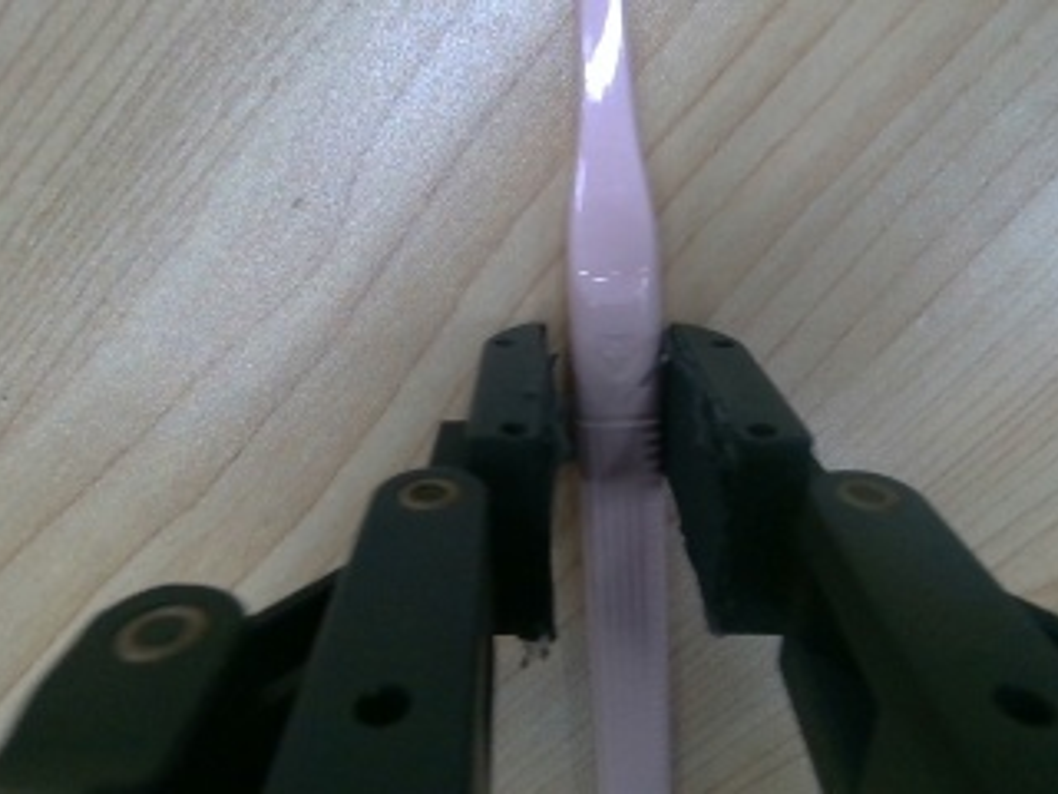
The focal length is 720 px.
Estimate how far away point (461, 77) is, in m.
0.099
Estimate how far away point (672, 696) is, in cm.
12.5
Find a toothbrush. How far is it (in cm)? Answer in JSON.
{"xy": [613, 246], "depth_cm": 9.2}
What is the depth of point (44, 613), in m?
0.121
